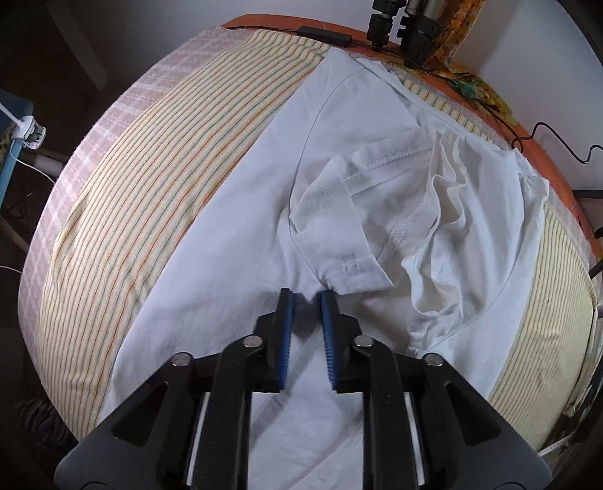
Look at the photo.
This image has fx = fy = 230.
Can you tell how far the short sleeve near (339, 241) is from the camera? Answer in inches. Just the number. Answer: 4.7
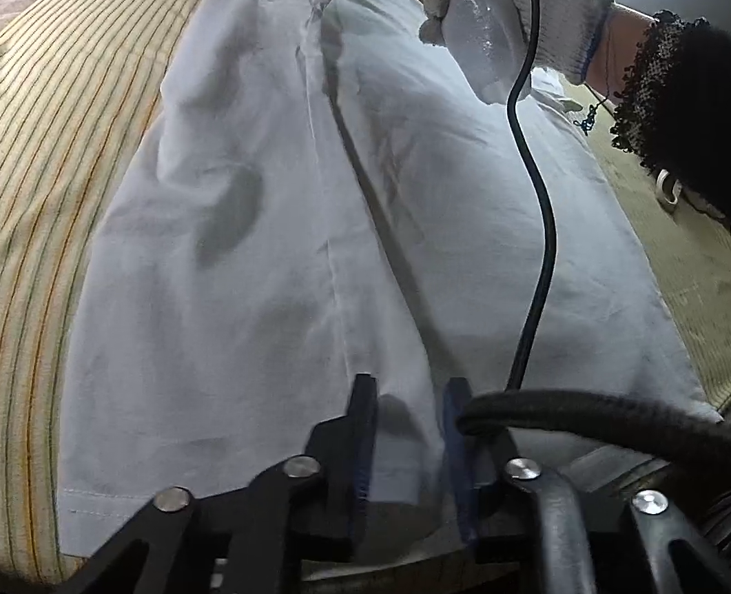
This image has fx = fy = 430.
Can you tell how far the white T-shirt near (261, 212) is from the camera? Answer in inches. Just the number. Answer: 6.7
